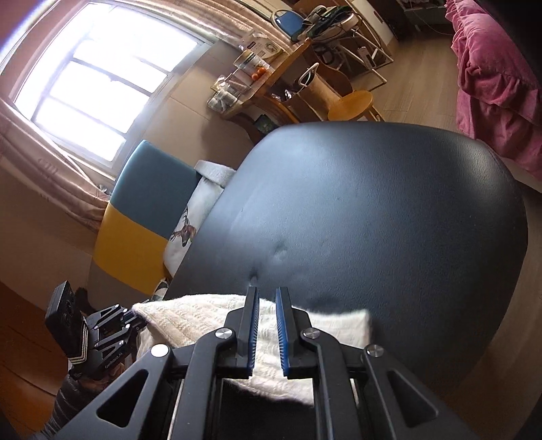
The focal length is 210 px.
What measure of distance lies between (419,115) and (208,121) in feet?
3.99

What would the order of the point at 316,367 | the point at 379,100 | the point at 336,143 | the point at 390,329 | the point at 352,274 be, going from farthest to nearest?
1. the point at 379,100
2. the point at 336,143
3. the point at 352,274
4. the point at 390,329
5. the point at 316,367

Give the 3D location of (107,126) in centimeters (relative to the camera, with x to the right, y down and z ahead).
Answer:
(-103.2, -71.9, 91.9)

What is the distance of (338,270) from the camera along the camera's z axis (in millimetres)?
203

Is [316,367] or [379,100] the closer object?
[316,367]

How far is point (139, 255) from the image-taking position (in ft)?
3.29

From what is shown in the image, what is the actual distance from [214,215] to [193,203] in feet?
1.41

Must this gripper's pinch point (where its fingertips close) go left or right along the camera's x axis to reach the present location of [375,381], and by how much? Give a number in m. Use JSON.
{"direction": "right", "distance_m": 0.035}

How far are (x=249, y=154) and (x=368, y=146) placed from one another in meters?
0.35

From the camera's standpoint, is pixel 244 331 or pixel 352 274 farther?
pixel 352 274

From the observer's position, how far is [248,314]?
0.309 ft

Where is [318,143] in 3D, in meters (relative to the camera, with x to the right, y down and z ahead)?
(0.087, -0.157, 0.315)

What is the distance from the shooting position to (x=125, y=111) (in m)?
0.95

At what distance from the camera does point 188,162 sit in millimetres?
1196

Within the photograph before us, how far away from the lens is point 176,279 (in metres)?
0.57

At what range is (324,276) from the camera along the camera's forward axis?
0.21 m

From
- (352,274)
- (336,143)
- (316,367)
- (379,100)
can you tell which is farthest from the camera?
(379,100)

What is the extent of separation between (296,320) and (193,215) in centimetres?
84.6

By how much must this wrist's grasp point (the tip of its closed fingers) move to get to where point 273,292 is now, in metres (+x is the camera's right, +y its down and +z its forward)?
(0.009, 0.034, 0.129)

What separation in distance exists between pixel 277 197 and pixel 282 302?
0.842 ft

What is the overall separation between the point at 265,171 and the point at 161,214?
0.78 metres

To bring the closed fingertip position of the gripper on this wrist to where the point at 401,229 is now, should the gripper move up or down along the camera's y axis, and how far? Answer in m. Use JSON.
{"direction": "up", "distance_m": 0.043}

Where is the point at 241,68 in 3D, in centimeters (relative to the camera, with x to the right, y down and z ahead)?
(-13.0, -90.2, 83.8)

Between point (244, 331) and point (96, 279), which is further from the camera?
point (96, 279)

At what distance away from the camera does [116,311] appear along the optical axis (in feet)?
0.80

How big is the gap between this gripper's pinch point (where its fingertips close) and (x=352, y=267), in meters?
0.10

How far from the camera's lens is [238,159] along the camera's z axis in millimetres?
1301
